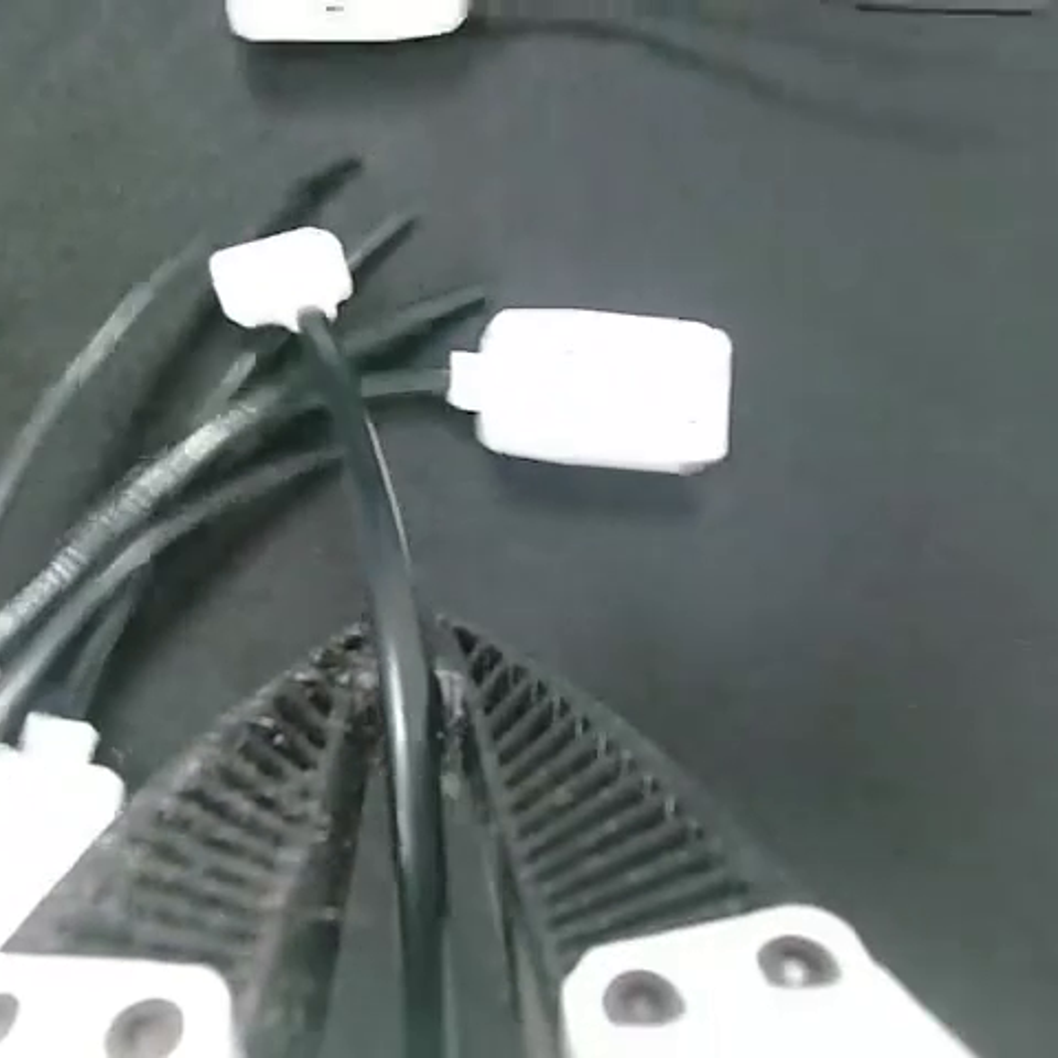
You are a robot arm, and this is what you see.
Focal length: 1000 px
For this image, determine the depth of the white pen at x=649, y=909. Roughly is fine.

can't see any white pen

